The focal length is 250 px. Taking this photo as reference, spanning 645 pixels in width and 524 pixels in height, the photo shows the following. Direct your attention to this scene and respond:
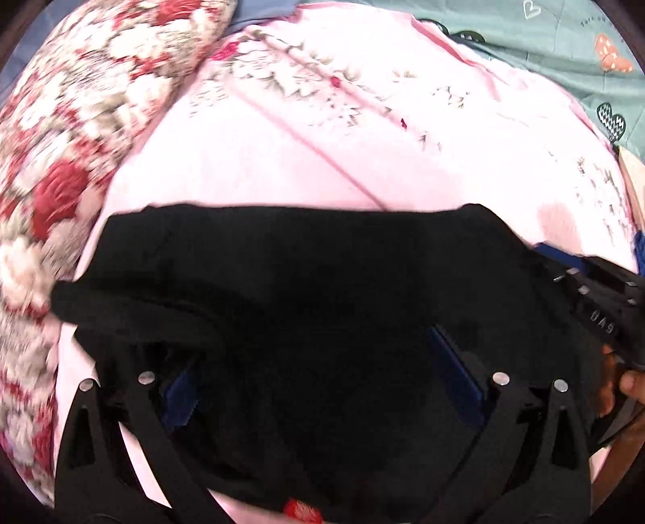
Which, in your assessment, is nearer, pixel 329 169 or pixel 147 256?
pixel 147 256

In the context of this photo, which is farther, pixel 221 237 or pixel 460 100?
pixel 460 100

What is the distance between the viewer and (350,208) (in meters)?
0.18

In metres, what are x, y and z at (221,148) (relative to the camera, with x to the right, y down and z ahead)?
(-0.093, -0.100, 0.202)

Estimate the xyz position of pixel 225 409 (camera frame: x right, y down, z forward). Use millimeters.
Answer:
(-49, 77, 102)

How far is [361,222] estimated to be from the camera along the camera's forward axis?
6.49 inches

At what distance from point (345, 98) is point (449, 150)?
119 mm

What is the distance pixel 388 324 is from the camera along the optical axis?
0.14 meters

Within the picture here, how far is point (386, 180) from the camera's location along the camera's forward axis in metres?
0.19

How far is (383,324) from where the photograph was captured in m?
0.14

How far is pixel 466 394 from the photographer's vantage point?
68 mm

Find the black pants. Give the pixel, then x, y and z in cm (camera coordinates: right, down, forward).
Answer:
(290, 274), at (-1.8, 1.0, 14.7)

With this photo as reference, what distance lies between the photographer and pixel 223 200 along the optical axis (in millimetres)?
184

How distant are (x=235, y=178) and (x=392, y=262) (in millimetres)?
140

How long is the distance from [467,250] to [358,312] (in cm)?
9.5

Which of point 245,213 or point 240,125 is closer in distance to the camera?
point 245,213

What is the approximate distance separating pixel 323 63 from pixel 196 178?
8.48 inches

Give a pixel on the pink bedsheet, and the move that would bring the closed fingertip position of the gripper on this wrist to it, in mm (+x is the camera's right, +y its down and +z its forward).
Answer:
[250, 161], offset (-61, -117, 67)

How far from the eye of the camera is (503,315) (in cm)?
14.1
